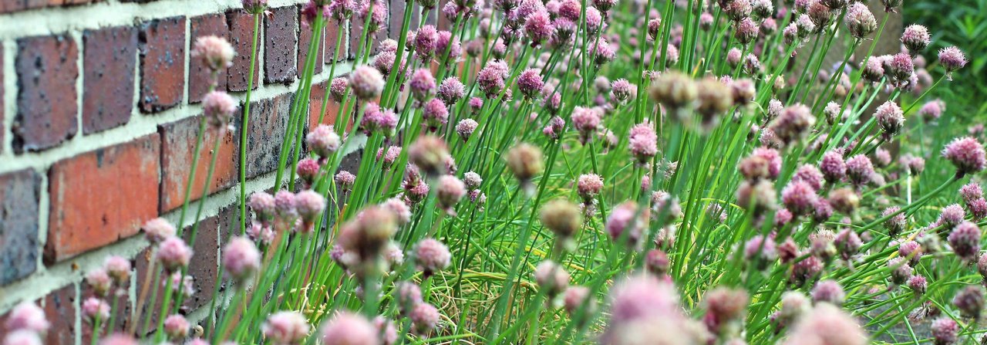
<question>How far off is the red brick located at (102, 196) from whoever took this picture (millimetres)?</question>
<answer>Around 937 millimetres.</answer>
